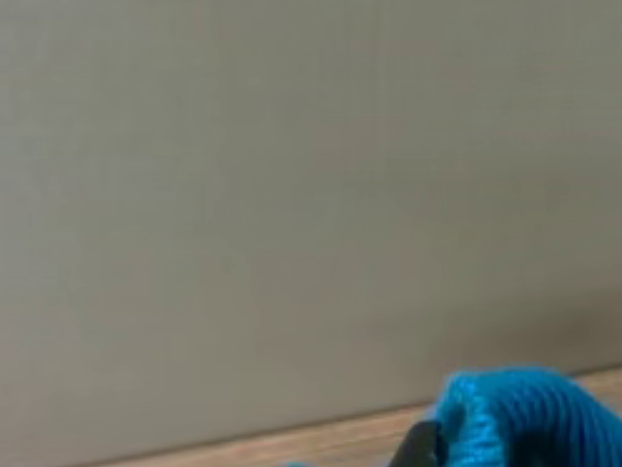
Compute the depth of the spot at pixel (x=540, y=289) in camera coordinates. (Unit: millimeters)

about 511 mm

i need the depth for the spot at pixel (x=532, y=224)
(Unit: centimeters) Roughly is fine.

about 46 cm

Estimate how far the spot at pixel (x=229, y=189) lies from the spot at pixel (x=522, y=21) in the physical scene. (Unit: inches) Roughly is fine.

about 6 in

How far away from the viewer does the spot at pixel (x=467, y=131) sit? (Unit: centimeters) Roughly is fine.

about 40 cm

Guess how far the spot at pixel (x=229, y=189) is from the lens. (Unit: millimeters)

about 412 mm

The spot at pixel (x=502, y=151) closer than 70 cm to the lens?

yes

